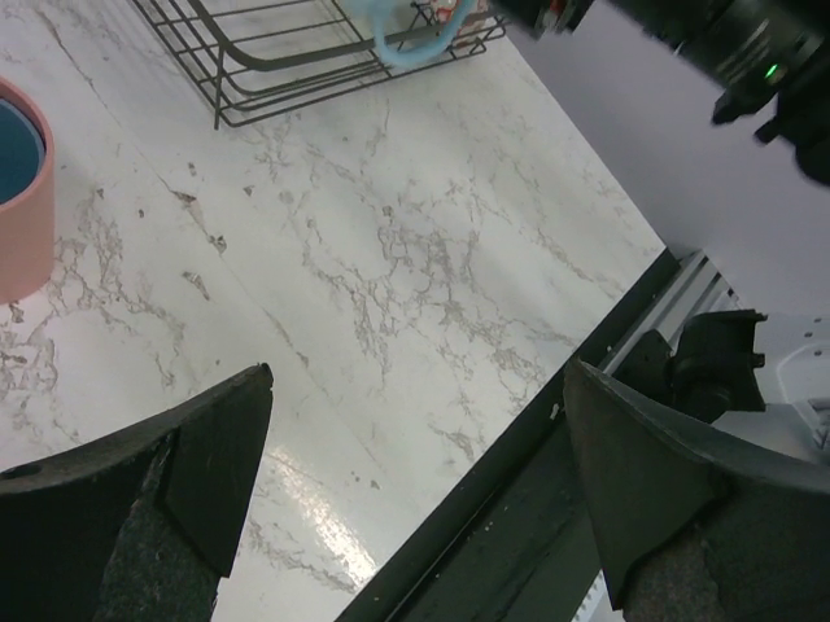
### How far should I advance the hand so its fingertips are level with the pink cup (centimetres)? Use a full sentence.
The forward distance from the fingertips along the gripper's pointing direction to the pink cup is 11.0 cm.

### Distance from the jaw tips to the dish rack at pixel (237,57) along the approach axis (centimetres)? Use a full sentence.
The forward distance from the fingertips along the gripper's pointing direction to the dish rack is 26.1 cm.

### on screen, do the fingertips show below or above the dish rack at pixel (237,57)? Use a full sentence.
The fingertips appear below the dish rack at pixel (237,57) in the camera image.

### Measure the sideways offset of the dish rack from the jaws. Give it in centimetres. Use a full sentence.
In the left-right direction, the dish rack is displaced from the claw by 12.0 cm to the left.

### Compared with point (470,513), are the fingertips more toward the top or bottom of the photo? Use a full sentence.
The fingertips are nearer the top of the photo than point (470,513).

